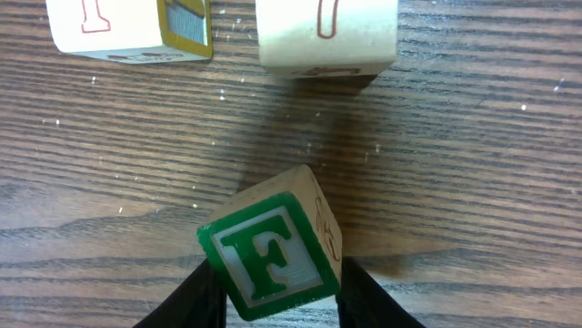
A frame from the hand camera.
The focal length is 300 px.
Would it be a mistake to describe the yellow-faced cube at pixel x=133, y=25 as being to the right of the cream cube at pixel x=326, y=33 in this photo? Yes
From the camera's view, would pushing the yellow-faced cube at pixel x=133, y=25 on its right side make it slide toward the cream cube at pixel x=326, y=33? No
